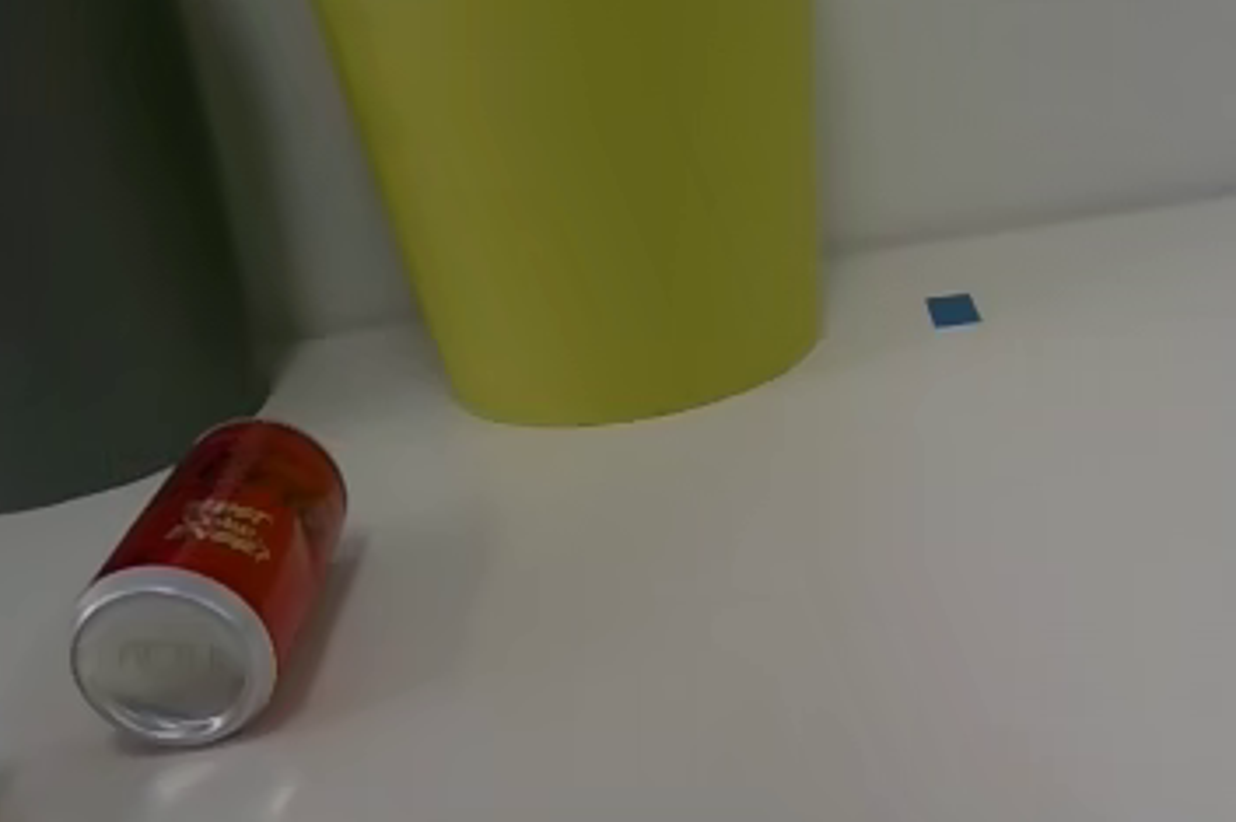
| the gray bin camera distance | 49.0 centimeters |
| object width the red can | 5.0 centimeters |
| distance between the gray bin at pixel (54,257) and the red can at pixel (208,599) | 22.7 centimeters |
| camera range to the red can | 33.4 centimeters |
